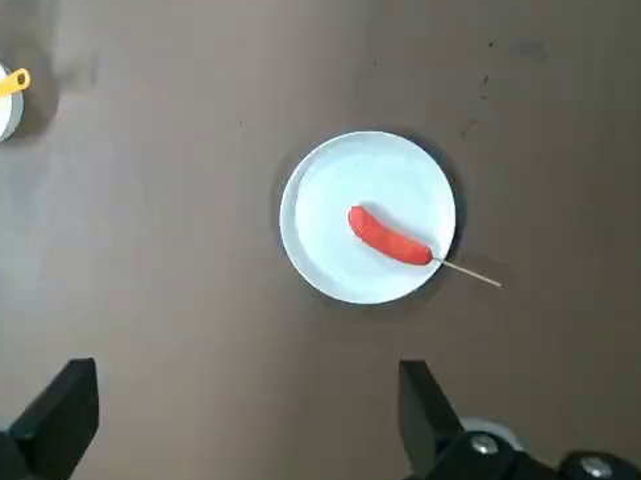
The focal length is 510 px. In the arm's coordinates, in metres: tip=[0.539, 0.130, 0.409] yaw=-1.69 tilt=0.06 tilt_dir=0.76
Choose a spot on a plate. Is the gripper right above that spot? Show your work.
Plate: at (319, 250)
Going straight down, the gripper lands at: (290, 208)
Gap right in the image: about 0.030 m
Gap up in the image: about -0.047 m
Image right, in the arm's axes = (cos(yaw), sin(yaw)) = (cos(-1.69), sin(-1.69)) = (-0.119, -0.993)
Image up, in the arm's axes = (-sin(yaw), cos(yaw)) = (0.993, -0.119)
Move = gap right * image right + gap up * image up = 0.030 * (-0.119, -0.993) + (-0.047) * (0.993, -0.119) = (-0.050, -0.024) m
Target = tip + move = (0.539, 0.130) + (-0.050, -0.024) = (0.489, 0.106) m
Distance to move = sqrt((-0.050)^2 + (-0.024)^2) = 0.055 m
Lined up (within 0.02 m)? 0.055 >= 0.02, so no
